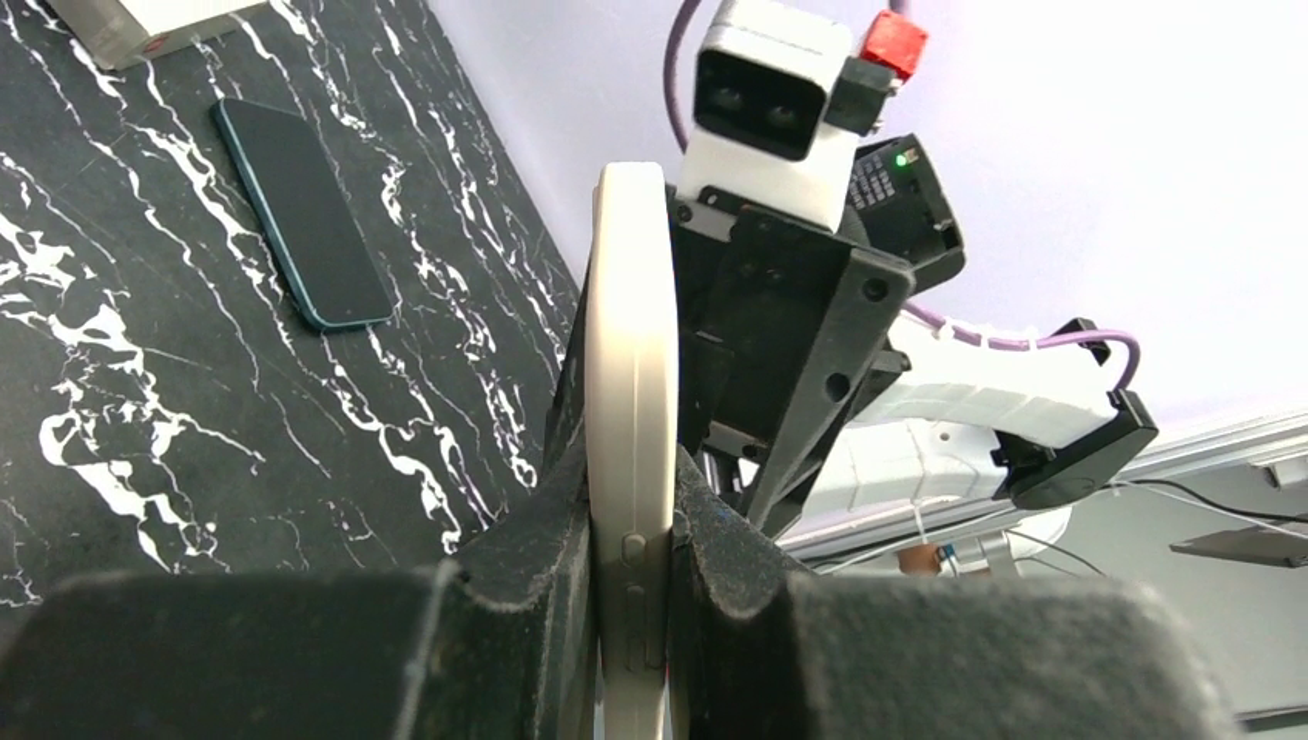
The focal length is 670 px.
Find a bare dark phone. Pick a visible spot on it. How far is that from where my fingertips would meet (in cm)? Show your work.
Where the fingertips would meet: at (631, 455), depth ≈ 14.9 cm
Bare dark phone: at (300, 216), depth ≈ 39.7 cm
Ahead = object depth - fingertip depth = 39.7 - 14.9 = 24.8 cm
Right of the fingertips ≈ -20.3 cm
Down from the fingertips ≈ -11.4 cm
Straight-line distance = √(ahead² + right² + down²) = √(24.8² + (-20.3)² + (-11.4)²) = 34.0 cm
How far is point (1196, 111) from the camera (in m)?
0.597
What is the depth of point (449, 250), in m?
0.544
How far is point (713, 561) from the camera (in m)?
0.080
